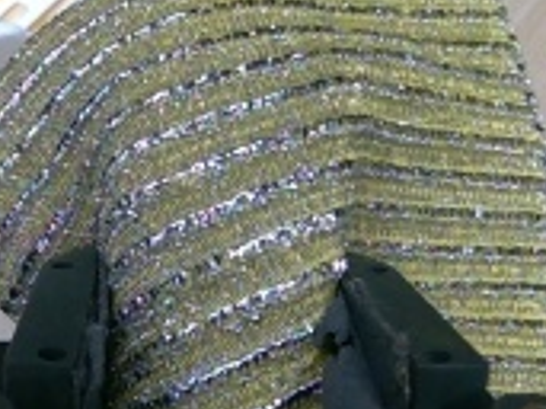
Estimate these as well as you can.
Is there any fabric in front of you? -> Yes, there is fabric in front of you.
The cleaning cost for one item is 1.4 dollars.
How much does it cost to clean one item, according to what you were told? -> Cleaning one item costs 1.4 dollars.
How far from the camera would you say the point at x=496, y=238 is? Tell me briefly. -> 0.118m from the camera.
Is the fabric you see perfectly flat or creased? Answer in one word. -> Creased
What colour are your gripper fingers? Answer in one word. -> Black
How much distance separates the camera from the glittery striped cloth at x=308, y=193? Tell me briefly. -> Close to 0.100m.
